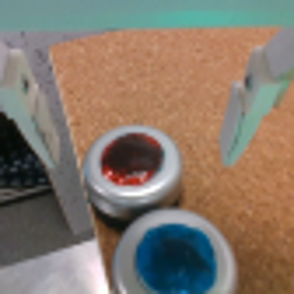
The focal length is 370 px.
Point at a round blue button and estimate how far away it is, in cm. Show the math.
Pixel: (176, 257)
Opposite edges: (138, 259), (215, 259)
Size in pixels = 215 - 138 = 77 px
True size ≈ 4.0 cm
Depth = focal length * true size / size in pixels = 370 * 4.0 / 77 = 19.2 cm
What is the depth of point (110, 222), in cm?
24.3
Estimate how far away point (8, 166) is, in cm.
173.7
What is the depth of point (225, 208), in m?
0.256
